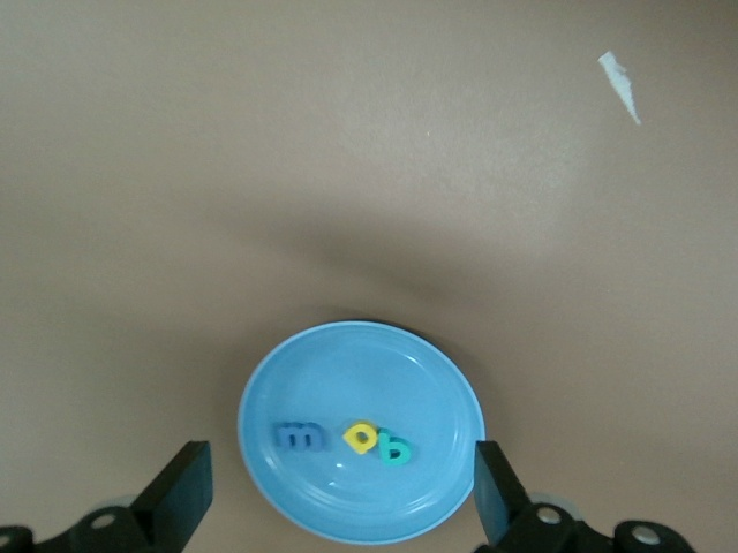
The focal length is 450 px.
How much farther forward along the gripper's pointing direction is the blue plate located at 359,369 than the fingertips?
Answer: About 19.8 cm.
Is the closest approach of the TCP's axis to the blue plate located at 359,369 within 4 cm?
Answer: Yes.
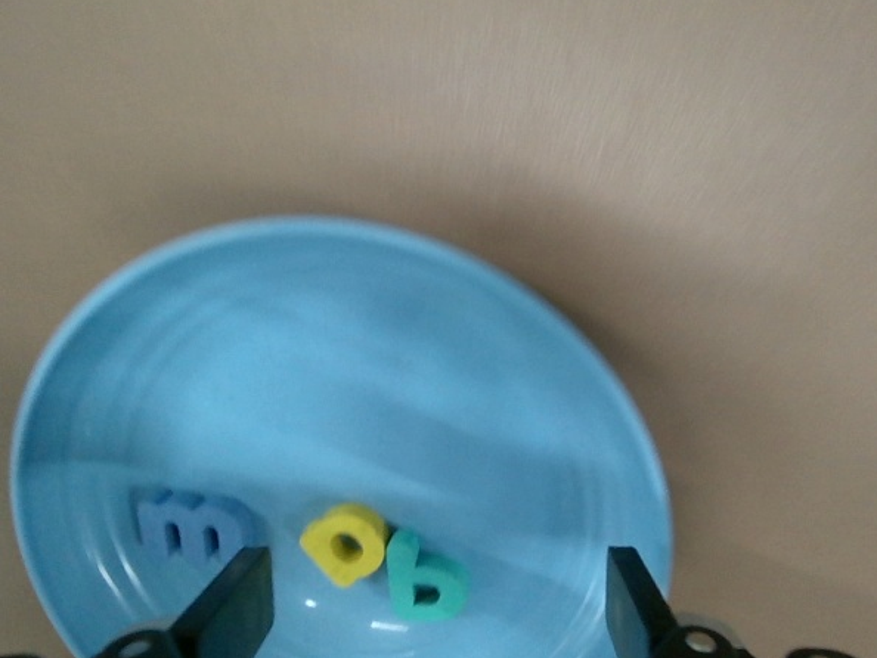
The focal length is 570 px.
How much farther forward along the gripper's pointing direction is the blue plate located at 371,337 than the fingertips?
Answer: About 1.1 cm.
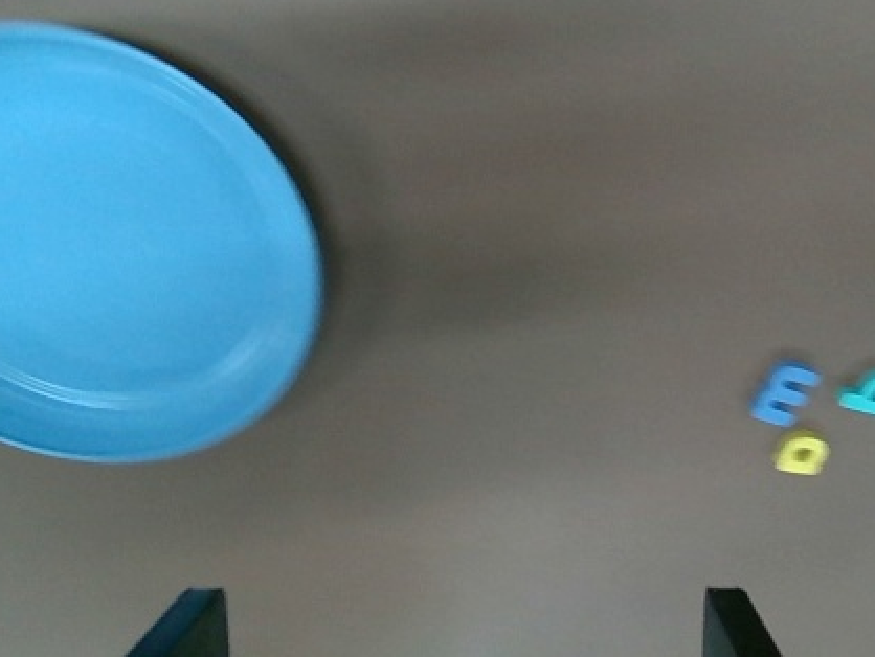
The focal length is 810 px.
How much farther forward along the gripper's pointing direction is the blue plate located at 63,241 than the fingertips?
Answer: About 19.4 cm.
